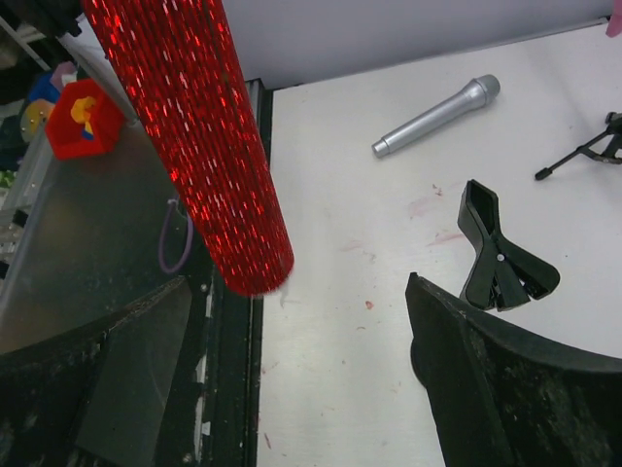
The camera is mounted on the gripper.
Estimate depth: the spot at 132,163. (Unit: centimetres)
79.4 centimetres

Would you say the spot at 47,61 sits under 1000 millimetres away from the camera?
No

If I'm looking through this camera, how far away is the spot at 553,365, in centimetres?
6.4 centimetres

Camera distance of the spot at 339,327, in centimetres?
53.6 centimetres

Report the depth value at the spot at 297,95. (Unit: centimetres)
78.2 centimetres

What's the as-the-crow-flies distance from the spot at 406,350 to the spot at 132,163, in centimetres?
65.4 centimetres

